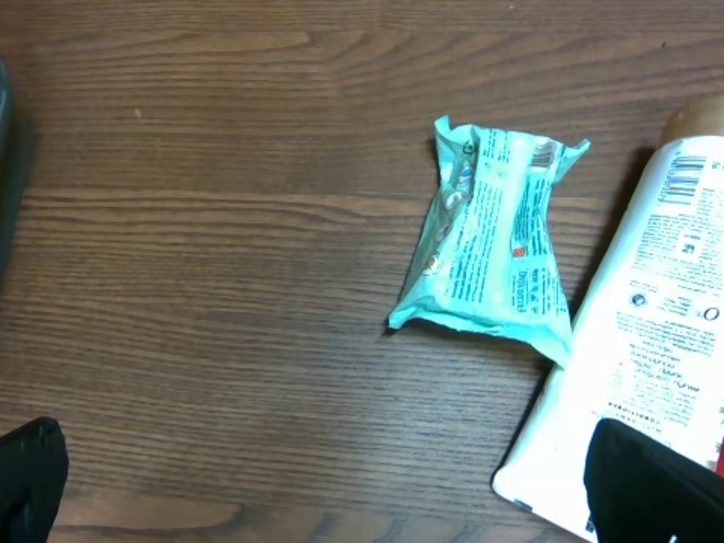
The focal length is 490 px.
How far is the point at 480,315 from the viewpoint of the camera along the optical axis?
0.22 m

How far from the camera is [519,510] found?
0.22 meters

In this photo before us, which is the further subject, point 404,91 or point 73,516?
point 404,91

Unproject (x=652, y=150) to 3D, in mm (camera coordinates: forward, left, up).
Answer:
(289, -162, 68)

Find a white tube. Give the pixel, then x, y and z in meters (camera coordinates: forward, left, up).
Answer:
(664,302), at (0.222, -0.130, -0.013)

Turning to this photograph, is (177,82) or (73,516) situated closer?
(73,516)

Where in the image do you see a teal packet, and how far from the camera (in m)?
(489, 234), 0.236 m

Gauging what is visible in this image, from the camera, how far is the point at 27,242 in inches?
10.35

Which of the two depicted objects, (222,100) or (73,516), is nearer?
(73,516)

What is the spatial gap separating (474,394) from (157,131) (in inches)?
9.26

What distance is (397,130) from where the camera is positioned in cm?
29.2

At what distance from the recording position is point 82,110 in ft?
0.97

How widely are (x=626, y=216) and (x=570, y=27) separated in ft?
0.48

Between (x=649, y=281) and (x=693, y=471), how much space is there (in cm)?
17.4

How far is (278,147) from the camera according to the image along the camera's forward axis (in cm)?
28.7

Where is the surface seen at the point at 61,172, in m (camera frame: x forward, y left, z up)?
(0.279, 0.181, 0.060)

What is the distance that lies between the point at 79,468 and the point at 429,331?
0.598ft

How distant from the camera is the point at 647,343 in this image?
0.22m

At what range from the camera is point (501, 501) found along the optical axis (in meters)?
0.22
